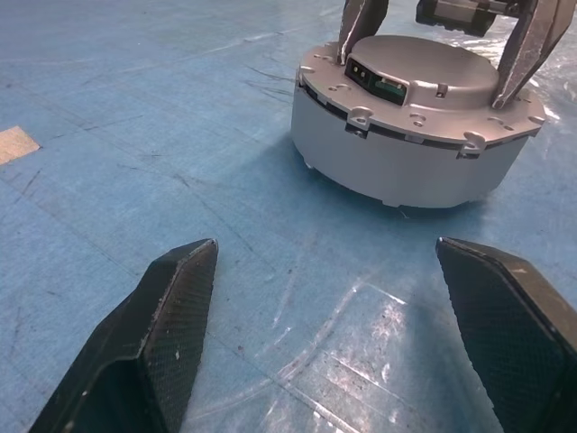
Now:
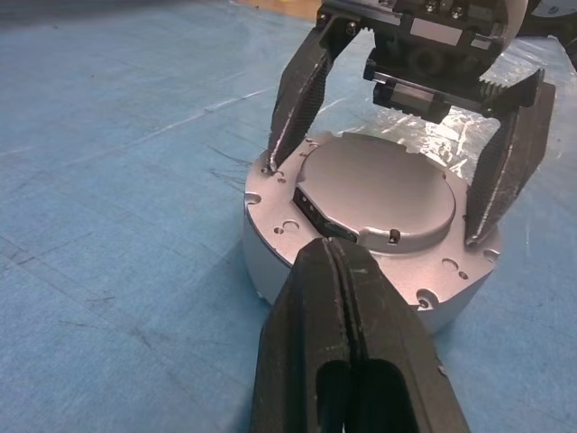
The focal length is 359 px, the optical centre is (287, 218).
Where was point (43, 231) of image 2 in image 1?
[104, 111]
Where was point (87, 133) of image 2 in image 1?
[139, 51]
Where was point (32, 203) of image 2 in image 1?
[95, 94]
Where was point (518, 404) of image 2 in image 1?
[507, 249]
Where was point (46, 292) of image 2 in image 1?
[107, 148]
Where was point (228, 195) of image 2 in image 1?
[261, 99]
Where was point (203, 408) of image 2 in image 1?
[229, 225]
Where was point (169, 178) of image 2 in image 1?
[208, 84]
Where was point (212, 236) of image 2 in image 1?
[244, 124]
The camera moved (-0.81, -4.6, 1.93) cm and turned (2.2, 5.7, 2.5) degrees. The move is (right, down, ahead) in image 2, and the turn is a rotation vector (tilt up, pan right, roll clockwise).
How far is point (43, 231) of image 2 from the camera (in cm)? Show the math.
Match in image 1: (104, 111)
Lens distortion: small
Without the rotation = (104, 111) rotated by (-2.2, -5.7, -2.5) degrees = (54, 129)
Parallax in y = 129 - 231 = -102 px
Pixels from centre = 129 - 218 = -89 px
Depth = (focal length * move down - pixels from centre * move ahead) / parallax = (359 * (-4.6) - (-89) * 1.93) / (-102) = (-1651.4 - (-171.77)) / (-102) = -1479.63 / (-102) = 14.5 cm
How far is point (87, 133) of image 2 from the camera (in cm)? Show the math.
Match in image 1: (139, 51)
Lens distortion: small
Without the rotation = (139, 51) rotated by (-2.2, -5.7, -2.5) degrees = (91, 67)
Parallax in y = 67 - 133 = -66 px
Pixels from centre = 67 - 218 = -151 px
Depth = (focal length * move down - pixels from centre * move ahead) / parallax = (359 * (-4.6) - (-151) * 1.93) / (-66) = (-1651.4 - (-291.43)) / (-66) = -1359.97 / (-66) = 20.6 cm
